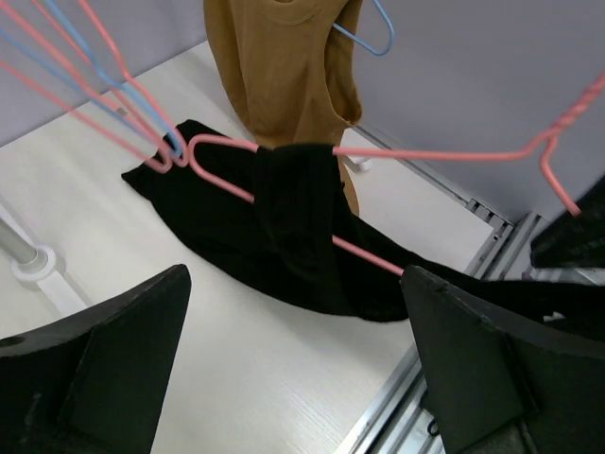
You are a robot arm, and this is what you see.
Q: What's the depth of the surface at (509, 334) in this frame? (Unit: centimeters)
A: 8cm
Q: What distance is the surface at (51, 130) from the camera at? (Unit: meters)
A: 0.64m
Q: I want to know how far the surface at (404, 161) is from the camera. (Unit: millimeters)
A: 714mm
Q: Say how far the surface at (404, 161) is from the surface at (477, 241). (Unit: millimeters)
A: 204mm
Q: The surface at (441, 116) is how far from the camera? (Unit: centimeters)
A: 66cm
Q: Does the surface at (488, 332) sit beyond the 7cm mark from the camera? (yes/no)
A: yes
